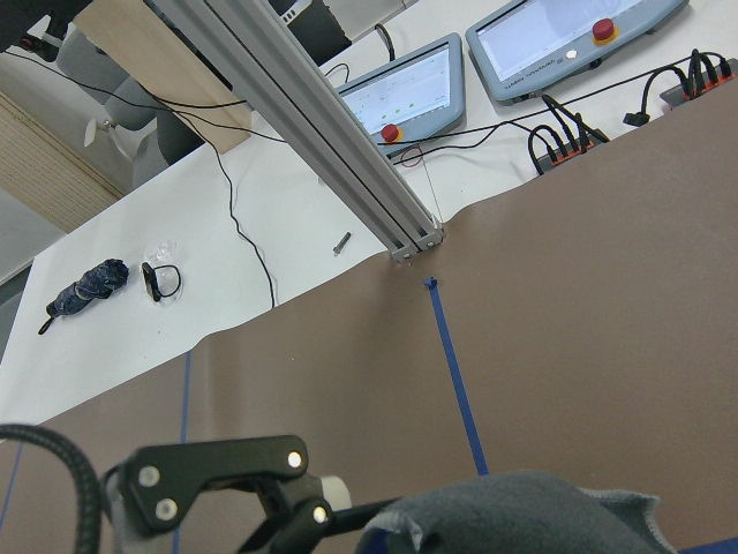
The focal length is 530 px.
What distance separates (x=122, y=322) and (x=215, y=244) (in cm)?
27.0

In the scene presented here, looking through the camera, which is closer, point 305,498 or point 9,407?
point 305,498

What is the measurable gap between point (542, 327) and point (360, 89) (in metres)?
0.684

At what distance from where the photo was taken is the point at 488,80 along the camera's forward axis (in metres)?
0.864

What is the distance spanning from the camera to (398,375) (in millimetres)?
599

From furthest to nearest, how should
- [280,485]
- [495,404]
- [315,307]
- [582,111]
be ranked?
1. [582,111]
2. [315,307]
3. [495,404]
4. [280,485]

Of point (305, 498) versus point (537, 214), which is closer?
point (305, 498)

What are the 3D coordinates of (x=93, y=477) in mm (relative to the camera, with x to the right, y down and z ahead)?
(-92, 67, 178)

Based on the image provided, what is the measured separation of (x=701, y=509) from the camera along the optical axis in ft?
1.317

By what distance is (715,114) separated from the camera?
548mm

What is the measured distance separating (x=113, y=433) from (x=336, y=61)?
88.6 cm

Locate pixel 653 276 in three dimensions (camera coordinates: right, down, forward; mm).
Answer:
(268, 1, 504)

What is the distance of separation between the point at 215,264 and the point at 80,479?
0.924 metres

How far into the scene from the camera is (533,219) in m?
0.603

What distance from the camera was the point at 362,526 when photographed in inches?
8.86

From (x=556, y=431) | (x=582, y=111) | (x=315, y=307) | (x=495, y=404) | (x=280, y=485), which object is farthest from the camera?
(x=582, y=111)

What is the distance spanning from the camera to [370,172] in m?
0.550

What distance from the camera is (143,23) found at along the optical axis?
1014mm

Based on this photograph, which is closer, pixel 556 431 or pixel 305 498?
pixel 305 498

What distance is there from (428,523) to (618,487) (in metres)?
0.348

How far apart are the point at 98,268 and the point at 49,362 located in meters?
0.254

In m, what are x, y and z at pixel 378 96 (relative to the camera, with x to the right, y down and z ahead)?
(0.016, -0.336, 1.001)

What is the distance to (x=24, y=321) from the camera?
1.396 metres
